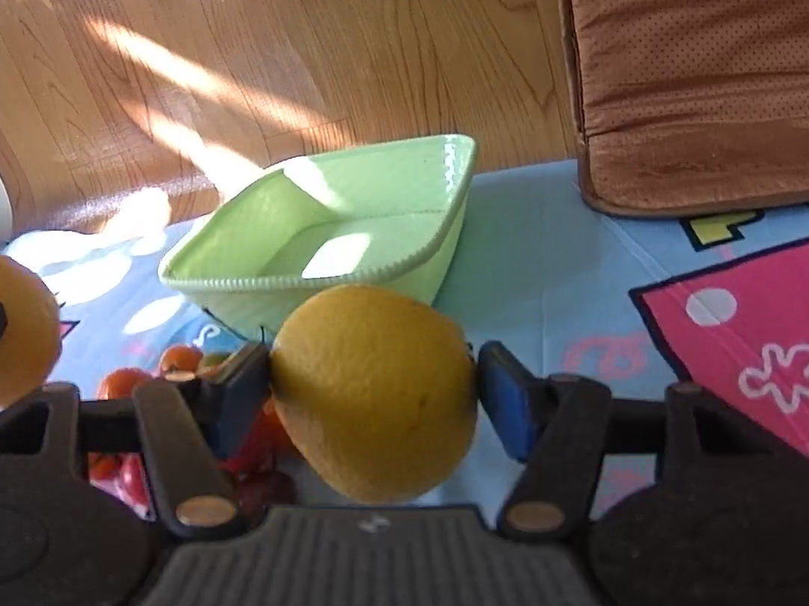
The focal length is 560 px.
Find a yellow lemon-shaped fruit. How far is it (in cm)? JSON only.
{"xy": [372, 376], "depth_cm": 11.4}
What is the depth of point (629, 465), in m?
0.16
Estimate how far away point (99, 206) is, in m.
0.60
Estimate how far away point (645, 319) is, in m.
0.24
